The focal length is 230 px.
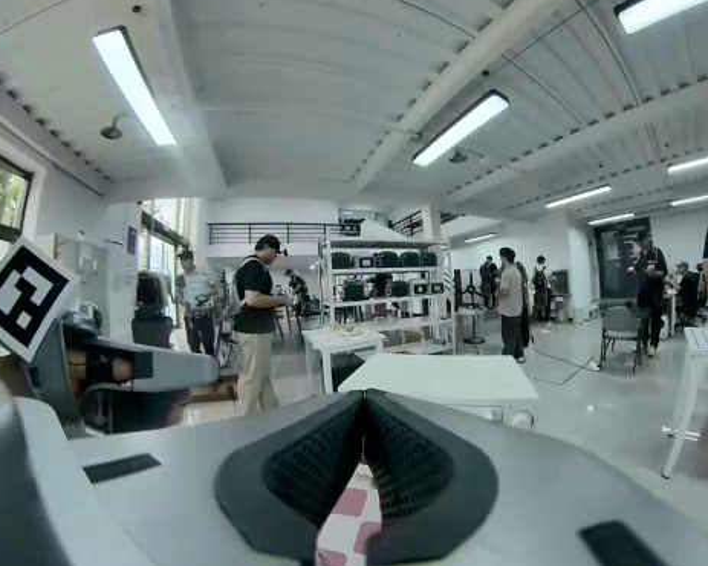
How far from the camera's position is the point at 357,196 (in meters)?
3.554

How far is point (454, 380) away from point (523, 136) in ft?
10.462

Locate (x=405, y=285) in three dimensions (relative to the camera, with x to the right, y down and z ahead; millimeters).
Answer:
(776, 38, 3382)

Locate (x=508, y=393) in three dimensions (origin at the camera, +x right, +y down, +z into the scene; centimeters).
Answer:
(30.9, 22.9, 38.6)

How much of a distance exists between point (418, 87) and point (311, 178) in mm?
2086

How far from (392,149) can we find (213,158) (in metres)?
1.998

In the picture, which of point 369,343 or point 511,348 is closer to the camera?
point 369,343

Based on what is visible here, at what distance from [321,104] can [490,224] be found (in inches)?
179.46

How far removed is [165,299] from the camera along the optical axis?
12.386ft

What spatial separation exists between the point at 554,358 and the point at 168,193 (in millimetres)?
6086

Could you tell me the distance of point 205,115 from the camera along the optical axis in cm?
170.3

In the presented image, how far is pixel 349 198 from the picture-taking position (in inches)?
138.85

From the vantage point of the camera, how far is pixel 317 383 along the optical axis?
2.555 m

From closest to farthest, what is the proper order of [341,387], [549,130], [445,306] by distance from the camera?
[341,387] → [549,130] → [445,306]

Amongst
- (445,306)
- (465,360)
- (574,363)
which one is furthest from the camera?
(445,306)

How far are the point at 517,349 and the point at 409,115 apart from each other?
3.447 meters

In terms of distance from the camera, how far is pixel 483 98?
1.288 m

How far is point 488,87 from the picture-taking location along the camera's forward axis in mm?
1494

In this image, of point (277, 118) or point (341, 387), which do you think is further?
point (277, 118)

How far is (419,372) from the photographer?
57.0cm

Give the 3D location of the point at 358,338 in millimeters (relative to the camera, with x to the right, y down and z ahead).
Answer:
(38, 499, 2024)

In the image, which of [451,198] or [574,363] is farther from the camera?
[451,198]

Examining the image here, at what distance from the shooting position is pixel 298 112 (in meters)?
1.847
